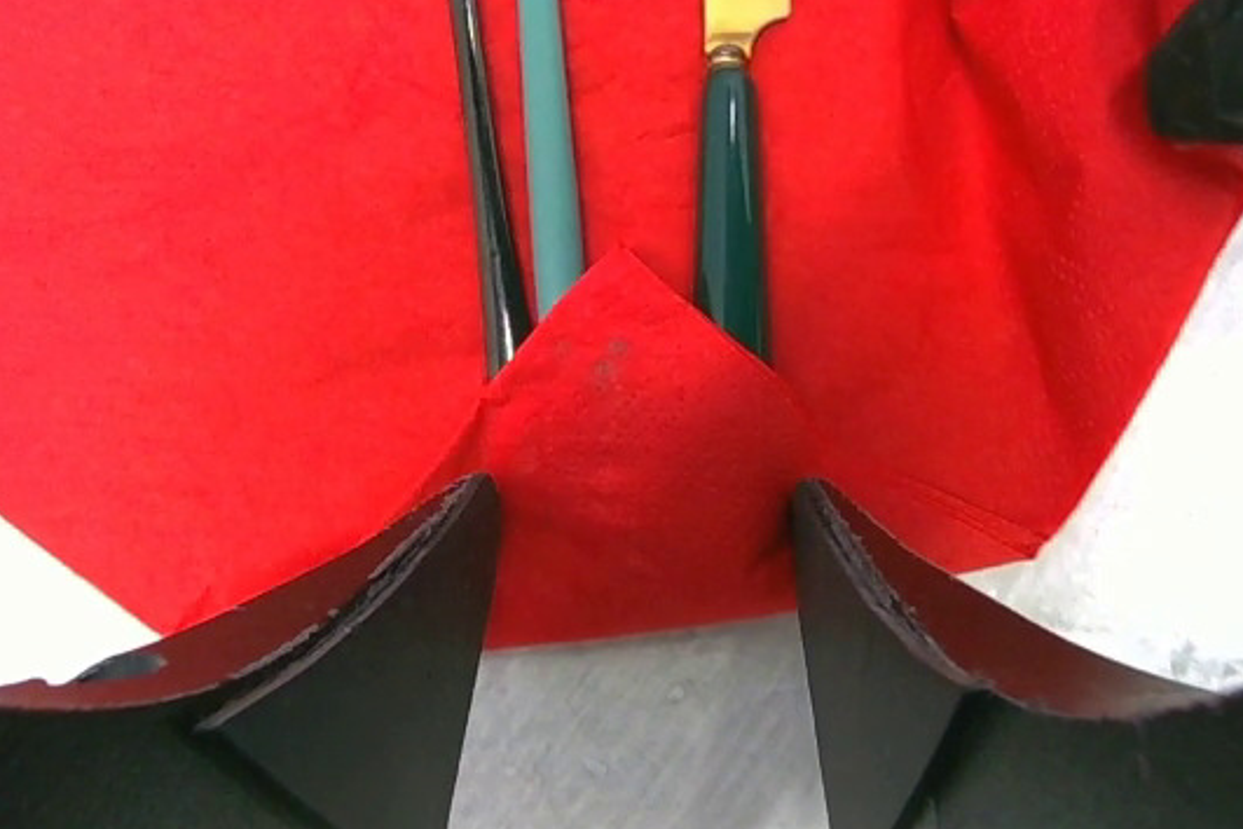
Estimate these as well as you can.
- Give your best guess for how wide the teal handle @ (x=733, y=284) is.
- 0.4 inches
- How far are the red paper napkin @ (x=207, y=350) and the teal handle @ (x=733, y=284) from each other?
[a] 3.5 inches
[b] 5.2 inches
[c] 1.6 inches
[d] 2.4 inches
- [a]
- How long is the teal handle @ (x=733, y=284) at its longest point?
[a] 2.7 inches
[b] 1.9 inches
- [b]
- Estimate how far from the lens the slim dark utensil @ (x=504, y=296) is.
[a] 10.0 inches
[b] 6.1 inches
- [b]
